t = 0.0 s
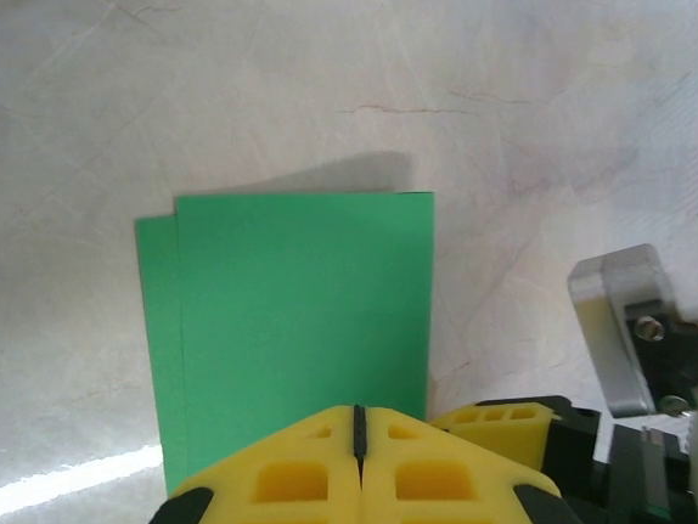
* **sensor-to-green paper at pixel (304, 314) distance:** 15 cm
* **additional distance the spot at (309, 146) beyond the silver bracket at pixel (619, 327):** 2 cm
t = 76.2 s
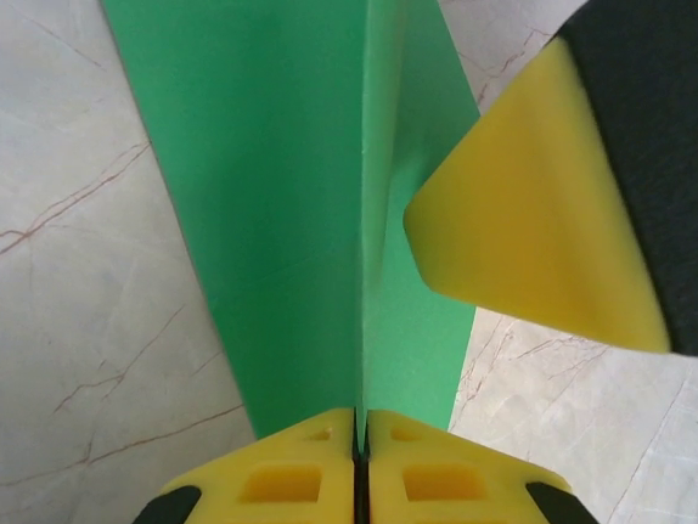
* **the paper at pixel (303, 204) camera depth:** 11 cm
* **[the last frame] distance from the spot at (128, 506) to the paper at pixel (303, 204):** 7 cm
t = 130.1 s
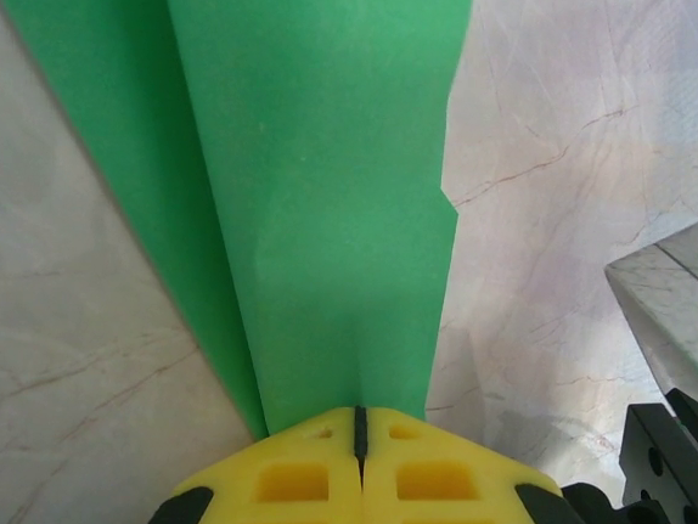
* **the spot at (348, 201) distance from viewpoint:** 8 cm
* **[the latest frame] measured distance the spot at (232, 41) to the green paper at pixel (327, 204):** 3 cm
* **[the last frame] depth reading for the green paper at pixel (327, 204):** 8 cm
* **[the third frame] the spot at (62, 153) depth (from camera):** 5 cm
